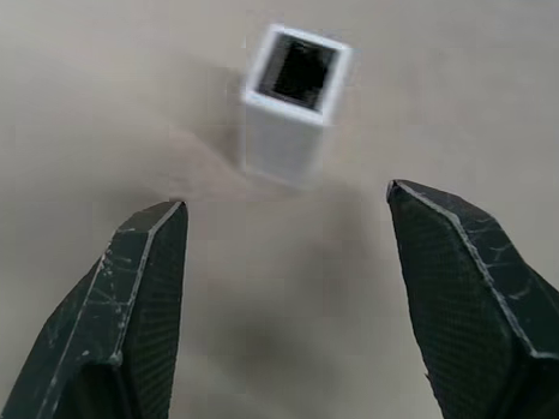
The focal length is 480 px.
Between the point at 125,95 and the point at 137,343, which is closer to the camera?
the point at 137,343

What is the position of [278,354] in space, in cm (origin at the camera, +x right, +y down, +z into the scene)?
(0.0, 2.8, 9.2)

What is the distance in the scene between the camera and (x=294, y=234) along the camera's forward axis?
0.108 meters

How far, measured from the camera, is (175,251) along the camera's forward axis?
0.084m

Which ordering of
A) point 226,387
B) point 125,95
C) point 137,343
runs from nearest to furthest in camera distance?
1. point 137,343
2. point 226,387
3. point 125,95

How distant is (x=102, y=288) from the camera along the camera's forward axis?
6.4 centimetres

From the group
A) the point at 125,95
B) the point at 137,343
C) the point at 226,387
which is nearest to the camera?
the point at 137,343

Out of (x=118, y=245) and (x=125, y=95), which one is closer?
(x=118, y=245)

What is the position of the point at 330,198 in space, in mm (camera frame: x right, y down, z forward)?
(12, -3, 112)

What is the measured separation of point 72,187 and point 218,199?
3.5 cm

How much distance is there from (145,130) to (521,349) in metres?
0.093

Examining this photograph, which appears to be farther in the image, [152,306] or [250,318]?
[250,318]

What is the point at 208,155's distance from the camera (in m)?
0.116

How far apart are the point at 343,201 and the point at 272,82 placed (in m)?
0.033

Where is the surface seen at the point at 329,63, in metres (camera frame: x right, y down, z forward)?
(0.010, -0.029, 0.094)

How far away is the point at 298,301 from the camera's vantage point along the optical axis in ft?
0.323

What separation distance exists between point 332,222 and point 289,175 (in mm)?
14

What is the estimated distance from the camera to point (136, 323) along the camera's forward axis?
0.205 feet

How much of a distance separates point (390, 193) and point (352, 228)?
0.037ft

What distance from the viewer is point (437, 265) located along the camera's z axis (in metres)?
0.079

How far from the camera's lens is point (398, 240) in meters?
0.099

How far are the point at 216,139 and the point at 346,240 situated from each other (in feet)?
0.133

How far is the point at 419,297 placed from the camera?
86 mm
